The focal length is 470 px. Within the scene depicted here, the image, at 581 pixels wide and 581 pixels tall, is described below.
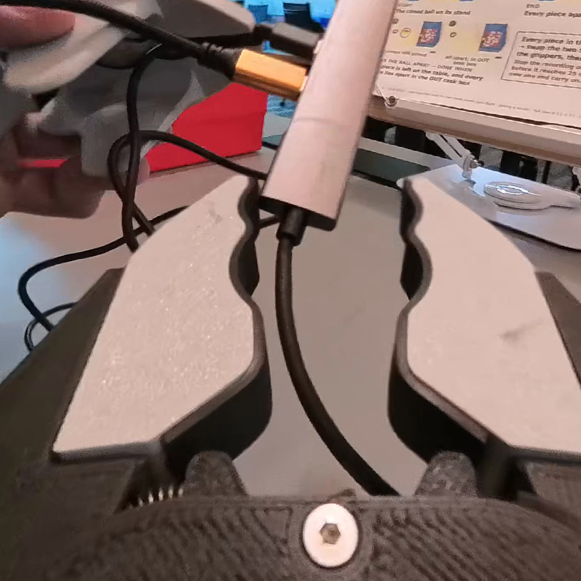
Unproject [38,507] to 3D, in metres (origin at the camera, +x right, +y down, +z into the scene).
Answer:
(-0.030, 0.025, 0.064)

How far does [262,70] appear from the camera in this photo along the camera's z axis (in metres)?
0.14

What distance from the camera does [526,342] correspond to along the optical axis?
7.7 centimetres

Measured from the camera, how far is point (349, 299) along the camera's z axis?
1.043 ft

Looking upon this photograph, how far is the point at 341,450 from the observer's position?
11.1cm

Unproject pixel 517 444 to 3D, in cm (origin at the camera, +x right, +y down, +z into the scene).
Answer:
(3.1, 2.0, 6.5)

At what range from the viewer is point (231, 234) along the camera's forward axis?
0.10 m

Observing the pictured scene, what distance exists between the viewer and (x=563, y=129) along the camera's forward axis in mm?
326

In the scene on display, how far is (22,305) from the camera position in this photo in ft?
1.00

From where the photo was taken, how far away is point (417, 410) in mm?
75

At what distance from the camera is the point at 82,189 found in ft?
0.58

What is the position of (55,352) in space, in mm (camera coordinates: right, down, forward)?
(-37, 9, 81)
